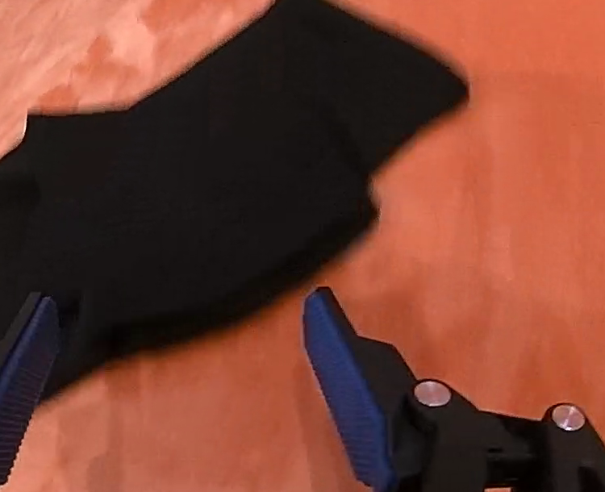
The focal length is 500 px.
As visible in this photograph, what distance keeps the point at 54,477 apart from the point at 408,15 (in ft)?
0.885

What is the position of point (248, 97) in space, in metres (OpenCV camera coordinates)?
(-0.024, -0.069, 0.227)

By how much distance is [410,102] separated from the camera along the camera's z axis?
7.61 inches

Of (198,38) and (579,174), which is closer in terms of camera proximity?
(579,174)

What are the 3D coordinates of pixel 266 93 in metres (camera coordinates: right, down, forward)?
(-0.015, -0.069, 0.223)

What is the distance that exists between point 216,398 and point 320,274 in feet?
0.193

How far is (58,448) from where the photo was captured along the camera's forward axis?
19.4 cm

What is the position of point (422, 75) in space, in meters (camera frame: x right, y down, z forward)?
(0.052, -0.068, 0.195)

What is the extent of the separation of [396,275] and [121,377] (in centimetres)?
11.9

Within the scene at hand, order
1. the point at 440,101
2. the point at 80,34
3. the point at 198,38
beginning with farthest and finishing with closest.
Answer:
the point at 80,34, the point at 198,38, the point at 440,101

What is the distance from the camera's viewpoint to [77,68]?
34.1cm

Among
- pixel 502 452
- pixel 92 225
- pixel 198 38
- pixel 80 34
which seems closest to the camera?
pixel 502 452

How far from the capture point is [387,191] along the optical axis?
0.601ft

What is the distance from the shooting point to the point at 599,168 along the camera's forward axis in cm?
15.3

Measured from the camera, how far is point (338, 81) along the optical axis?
0.211 meters

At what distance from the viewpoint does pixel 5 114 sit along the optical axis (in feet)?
1.193

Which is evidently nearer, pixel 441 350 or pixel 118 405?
pixel 441 350

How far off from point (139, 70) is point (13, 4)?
1.053 feet

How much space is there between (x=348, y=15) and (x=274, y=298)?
0.138 metres

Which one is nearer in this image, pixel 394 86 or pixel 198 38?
pixel 394 86

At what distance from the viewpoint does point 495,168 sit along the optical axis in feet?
0.557

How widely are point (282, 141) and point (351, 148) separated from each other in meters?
0.031

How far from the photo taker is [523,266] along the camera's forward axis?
15.3 cm
